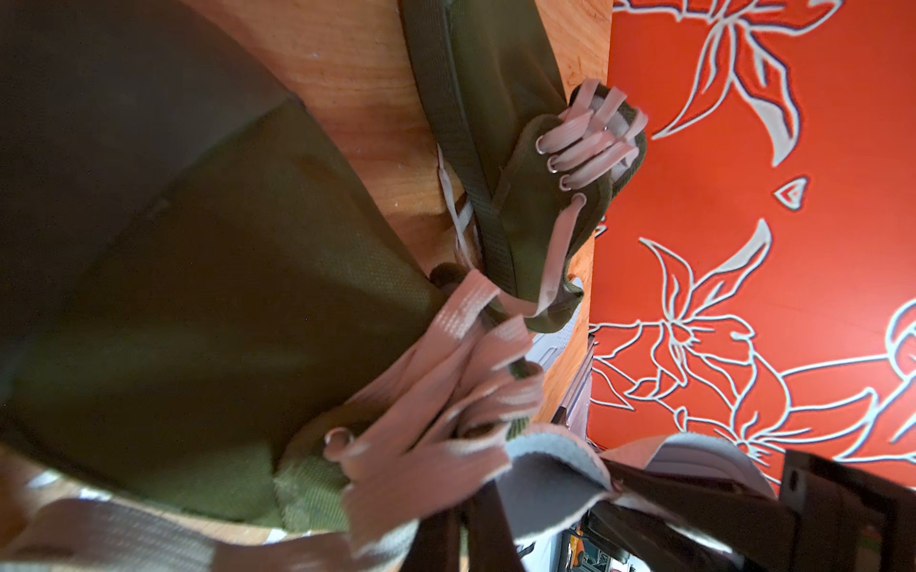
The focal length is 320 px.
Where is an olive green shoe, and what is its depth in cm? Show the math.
Pixel: (542, 159)
Opposite edges: (457, 173), (632, 107)
Size in pixels = √((632 - 457)² + (173 - 107)²) = 187 px
Actual size ≈ 10.7 cm
Distance = focal length · actual size / size in pixels = 320 · 10.7 / 187 = 18.3 cm
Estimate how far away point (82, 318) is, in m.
0.08
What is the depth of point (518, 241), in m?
0.20
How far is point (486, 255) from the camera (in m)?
0.24
